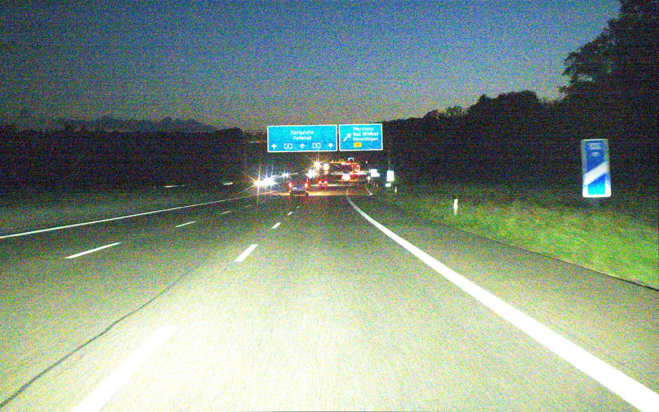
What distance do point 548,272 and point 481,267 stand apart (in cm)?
156

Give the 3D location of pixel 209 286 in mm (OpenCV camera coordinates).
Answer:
(-1775, 1261, 17657)

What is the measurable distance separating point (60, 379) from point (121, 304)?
586 centimetres

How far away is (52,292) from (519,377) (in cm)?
864

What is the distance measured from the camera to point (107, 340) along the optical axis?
11.4 meters

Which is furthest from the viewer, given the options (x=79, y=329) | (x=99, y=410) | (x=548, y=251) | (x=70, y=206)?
(x=70, y=206)

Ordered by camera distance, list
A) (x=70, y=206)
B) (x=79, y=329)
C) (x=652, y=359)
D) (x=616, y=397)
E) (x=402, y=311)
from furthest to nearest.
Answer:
(x=70, y=206), (x=402, y=311), (x=79, y=329), (x=652, y=359), (x=616, y=397)

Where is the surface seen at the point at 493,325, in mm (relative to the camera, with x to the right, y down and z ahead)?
(1837, 1363, 13026)

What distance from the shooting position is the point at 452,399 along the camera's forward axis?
8443mm

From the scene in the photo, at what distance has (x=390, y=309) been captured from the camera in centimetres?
1460

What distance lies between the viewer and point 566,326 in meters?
13.0

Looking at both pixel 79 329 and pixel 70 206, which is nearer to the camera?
pixel 79 329

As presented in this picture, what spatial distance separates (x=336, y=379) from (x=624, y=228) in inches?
627

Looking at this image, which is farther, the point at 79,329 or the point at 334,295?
the point at 334,295

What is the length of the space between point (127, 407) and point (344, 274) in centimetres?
1186

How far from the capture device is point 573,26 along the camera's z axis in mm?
30563

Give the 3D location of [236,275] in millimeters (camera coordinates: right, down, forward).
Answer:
(-1506, 1210, 19426)

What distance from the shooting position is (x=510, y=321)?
44.3 feet

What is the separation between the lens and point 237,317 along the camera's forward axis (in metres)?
13.6

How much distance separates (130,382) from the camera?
9.01m

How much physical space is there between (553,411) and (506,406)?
0.32 m

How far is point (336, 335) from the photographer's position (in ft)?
39.4

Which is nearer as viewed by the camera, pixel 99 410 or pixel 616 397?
pixel 99 410
